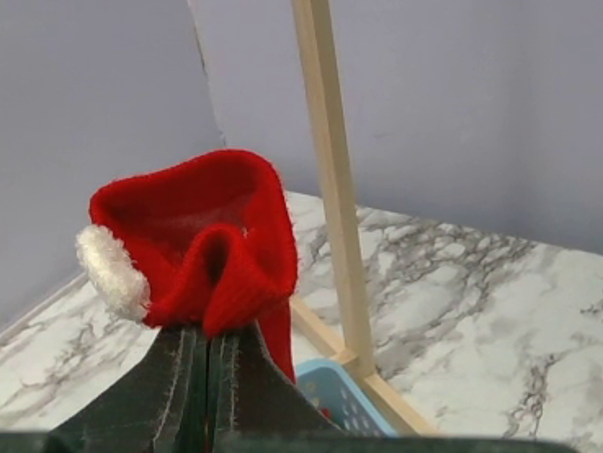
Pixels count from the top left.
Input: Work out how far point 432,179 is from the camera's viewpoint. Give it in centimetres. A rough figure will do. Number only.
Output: 77
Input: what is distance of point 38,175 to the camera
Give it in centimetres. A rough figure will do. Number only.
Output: 69
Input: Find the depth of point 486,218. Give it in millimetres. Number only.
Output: 753
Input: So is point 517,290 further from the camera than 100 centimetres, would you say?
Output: No
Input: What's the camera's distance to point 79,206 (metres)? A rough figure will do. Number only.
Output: 0.75
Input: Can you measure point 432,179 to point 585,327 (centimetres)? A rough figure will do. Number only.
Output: 26
